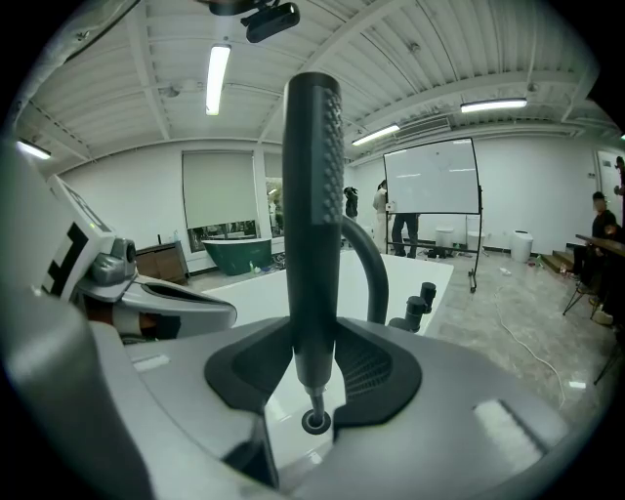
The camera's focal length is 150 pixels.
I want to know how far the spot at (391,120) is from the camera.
2.33m
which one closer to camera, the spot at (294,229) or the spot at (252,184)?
The spot at (294,229)
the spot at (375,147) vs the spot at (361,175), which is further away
The spot at (361,175)
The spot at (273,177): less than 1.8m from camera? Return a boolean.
False
